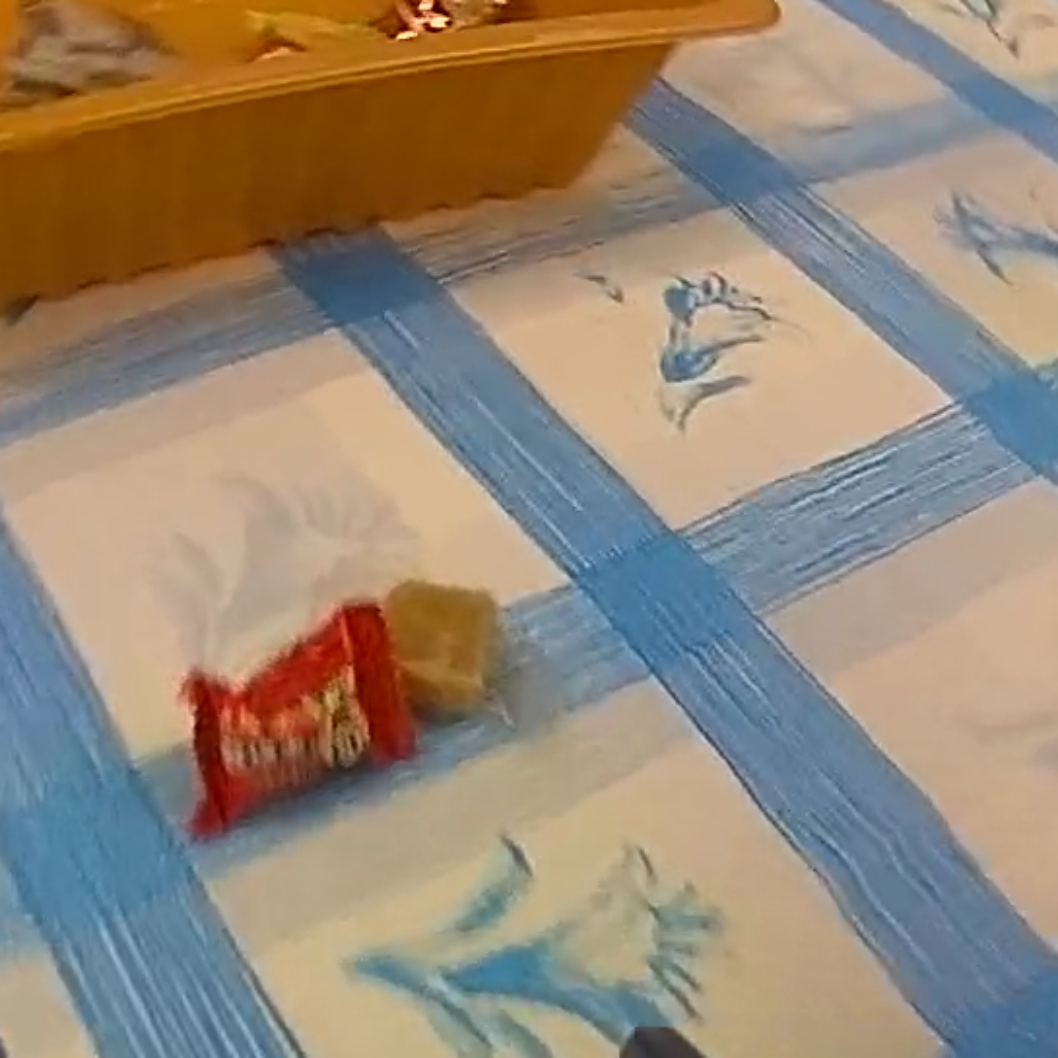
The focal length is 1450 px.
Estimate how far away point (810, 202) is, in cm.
36.0
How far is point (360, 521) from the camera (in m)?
0.285
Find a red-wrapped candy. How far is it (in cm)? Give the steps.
Position in the image: (317, 713)
Edge pixels: (195, 754), (399, 672)
Span in pixels = √((399 − 195)² + (754 − 672)²) = 220 px
Actual span ≈ 3.5 cm
Depth = focal length × actual span / span in pixels = 1450 × 3.5 / 220 = 23.1 cm
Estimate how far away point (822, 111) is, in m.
0.390
